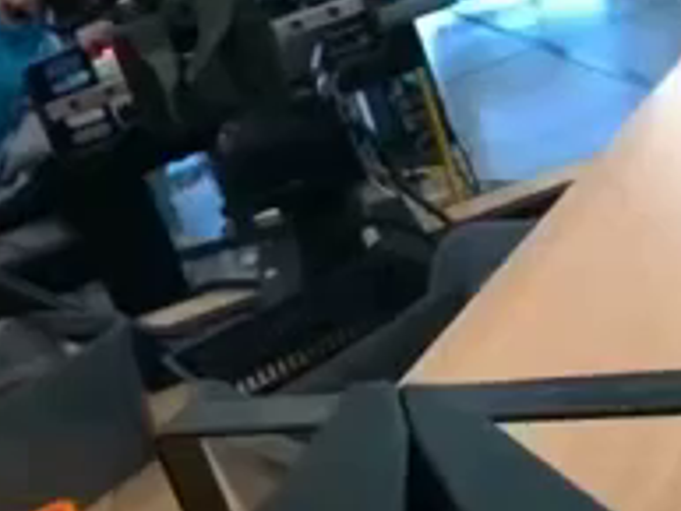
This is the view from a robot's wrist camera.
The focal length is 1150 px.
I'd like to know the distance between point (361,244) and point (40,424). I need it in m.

0.254

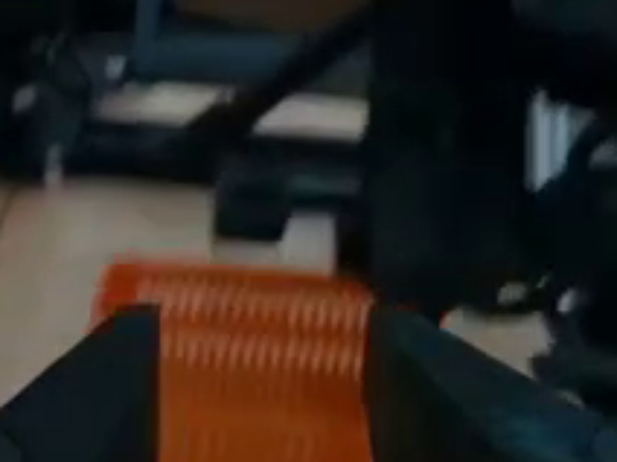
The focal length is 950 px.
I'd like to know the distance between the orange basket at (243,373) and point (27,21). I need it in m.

0.317

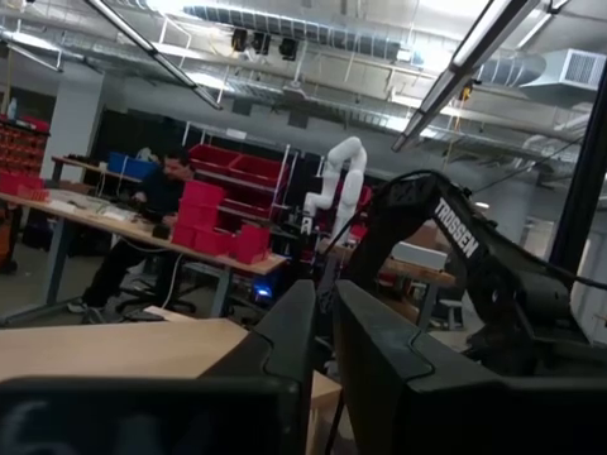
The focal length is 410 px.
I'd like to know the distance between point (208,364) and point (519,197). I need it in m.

5.272

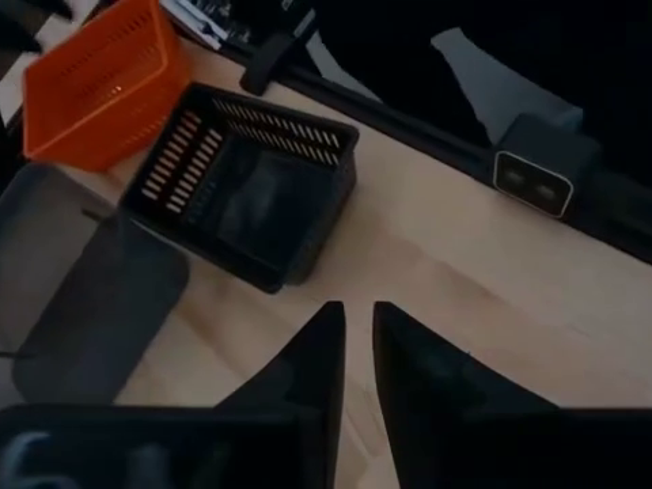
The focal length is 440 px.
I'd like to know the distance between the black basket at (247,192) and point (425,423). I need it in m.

0.295

